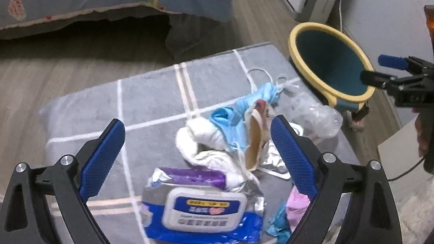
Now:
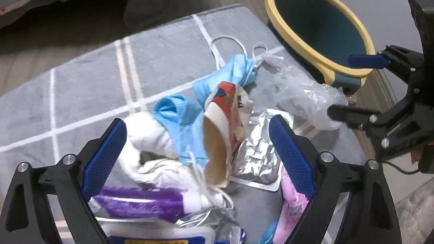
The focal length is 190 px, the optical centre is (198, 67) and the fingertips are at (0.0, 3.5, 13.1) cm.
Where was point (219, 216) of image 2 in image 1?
[250, 188]
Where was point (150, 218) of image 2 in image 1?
[206, 186]
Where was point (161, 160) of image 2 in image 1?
[211, 151]
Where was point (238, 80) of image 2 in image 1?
[267, 100]
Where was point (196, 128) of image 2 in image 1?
[238, 128]
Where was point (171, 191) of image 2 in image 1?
[218, 172]
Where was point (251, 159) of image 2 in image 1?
[272, 155]
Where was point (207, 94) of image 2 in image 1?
[246, 107]
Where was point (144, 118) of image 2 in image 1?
[203, 120]
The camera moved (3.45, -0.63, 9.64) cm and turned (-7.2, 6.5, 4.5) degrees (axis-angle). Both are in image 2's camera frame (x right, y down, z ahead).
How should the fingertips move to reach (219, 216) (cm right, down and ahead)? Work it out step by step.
Match in image 1: (250, 188)
Lens distortion: too large to triangulate
Depth ≈ 12.2 cm
Right of the camera ≈ 1.7 cm
Down from the camera ≈ 12.6 cm
Offset = (right, down, depth) - fingertips = (1.7, 12.6, 12.2) - (0.0, 3.5, 13.1) = (1.7, 9.1, -0.9) cm
If I closed now, would that point be between the fingertips? no
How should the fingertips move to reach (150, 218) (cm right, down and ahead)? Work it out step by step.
Match in image 1: (206, 186)
Lens distortion: too large to triangulate
Depth ≈ 11.1 cm
Right of the camera ≈ -3.8 cm
Down from the camera ≈ 12.0 cm
Offset = (right, down, depth) - fingertips = (-3.8, 12.0, 11.1) - (0.0, 3.5, 13.1) = (-3.8, 8.5, -2.0) cm
If I closed now, would that point be between the fingertips? no
